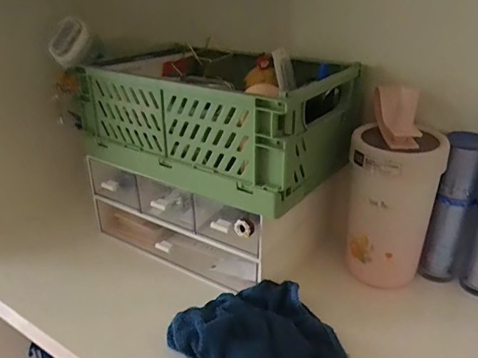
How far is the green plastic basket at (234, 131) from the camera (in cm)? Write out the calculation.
Edge pixels: (71, 101), (356, 127)
True span: about 29.5 cm
Apparent span = sqrt((356 - 71)^2 + (127 - 101)^2) = 286 px
Focal length: about 440 px
Distance from the camera = focal length * true span / apparent span = 440 * 29.5 / 286 = 45.4 cm
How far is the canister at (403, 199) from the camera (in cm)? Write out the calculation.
Edge pixels: (417, 89), (363, 283)
True span: about 19.3 cm
Apparent span = sqrt((417 - 363)^2 + (283 - 89)^2) = 201 px
Distance from the camera = focal length * true span / apparent span = 440 * 19.3 / 201 = 42.2 cm
